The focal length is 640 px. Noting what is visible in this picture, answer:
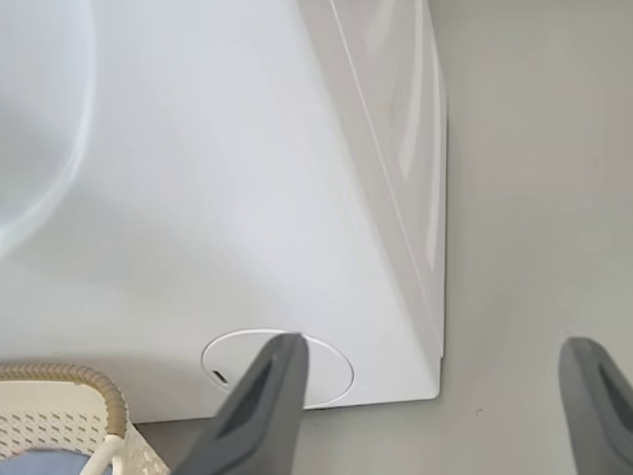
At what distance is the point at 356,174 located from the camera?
1.008 ft

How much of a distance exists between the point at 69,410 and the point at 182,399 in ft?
0.246

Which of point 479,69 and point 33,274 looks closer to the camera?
point 33,274

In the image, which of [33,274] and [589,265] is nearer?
[33,274]

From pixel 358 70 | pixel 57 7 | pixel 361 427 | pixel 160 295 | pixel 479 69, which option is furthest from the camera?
pixel 479 69

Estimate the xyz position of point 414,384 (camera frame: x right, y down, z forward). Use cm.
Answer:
(6.7, 10.2, 43.8)

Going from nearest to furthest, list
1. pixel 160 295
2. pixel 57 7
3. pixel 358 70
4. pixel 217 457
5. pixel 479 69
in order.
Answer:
1. pixel 217 457
2. pixel 57 7
3. pixel 358 70
4. pixel 160 295
5. pixel 479 69

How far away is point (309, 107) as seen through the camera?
280 mm

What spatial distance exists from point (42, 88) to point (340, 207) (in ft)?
0.484

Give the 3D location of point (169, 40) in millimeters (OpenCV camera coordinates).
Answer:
(-58, -79, 268)

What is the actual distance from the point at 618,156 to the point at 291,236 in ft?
1.309

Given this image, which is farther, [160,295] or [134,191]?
[160,295]

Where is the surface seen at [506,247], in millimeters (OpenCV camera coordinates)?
(168, 9, 553)

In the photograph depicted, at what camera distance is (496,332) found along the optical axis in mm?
495

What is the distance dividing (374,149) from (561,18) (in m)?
0.589

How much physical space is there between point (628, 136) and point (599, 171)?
0.193ft

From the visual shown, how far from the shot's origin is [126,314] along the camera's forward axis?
419mm

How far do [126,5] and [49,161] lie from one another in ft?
0.387

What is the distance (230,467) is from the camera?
3.04 inches

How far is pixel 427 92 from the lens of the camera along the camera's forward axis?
1.825 feet

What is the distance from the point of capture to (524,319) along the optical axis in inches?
19.45

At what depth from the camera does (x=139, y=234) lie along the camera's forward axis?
361mm

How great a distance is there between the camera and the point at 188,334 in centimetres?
42.5
